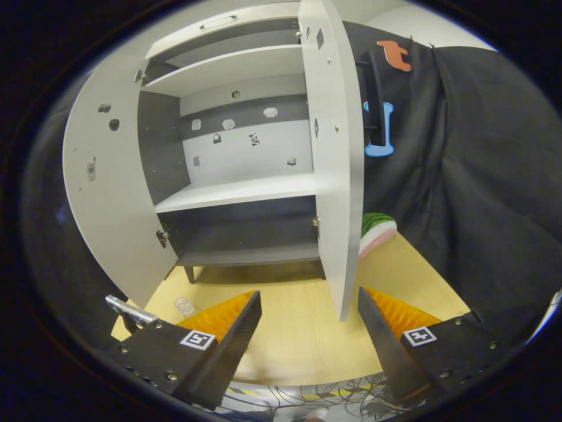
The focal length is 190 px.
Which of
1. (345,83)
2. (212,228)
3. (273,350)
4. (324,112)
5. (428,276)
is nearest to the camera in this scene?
(345,83)

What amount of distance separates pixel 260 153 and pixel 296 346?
2.295 ft

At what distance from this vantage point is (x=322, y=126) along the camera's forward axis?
0.260 metres

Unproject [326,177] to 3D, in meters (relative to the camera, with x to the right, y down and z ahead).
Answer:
(0.071, -0.060, 0.283)

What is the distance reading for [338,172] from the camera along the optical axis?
0.685 ft

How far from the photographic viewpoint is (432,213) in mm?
788

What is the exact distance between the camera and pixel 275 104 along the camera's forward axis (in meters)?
0.580

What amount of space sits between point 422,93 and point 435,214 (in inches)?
29.59

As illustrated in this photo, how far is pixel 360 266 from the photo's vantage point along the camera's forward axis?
567 mm

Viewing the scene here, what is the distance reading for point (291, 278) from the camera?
1.992 feet

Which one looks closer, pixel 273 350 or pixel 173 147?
pixel 273 350

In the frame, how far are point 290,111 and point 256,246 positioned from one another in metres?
0.563

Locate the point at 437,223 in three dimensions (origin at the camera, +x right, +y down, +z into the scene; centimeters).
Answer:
(87.4, 7.6, 78.4)

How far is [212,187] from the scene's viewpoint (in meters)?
0.589

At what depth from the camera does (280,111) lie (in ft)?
1.942

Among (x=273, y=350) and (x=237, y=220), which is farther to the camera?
(x=237, y=220)

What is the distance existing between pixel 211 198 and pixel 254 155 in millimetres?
288

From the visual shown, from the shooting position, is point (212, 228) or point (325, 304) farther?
point (212, 228)

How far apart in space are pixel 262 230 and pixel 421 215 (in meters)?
0.848

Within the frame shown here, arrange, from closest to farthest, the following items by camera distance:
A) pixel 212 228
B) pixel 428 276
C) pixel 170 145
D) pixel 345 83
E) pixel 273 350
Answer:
1. pixel 345 83
2. pixel 273 350
3. pixel 428 276
4. pixel 170 145
5. pixel 212 228

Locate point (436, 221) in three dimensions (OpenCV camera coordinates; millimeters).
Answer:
(870, 61, 786)

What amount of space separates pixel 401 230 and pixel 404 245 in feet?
1.082

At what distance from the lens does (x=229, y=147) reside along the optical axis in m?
0.650
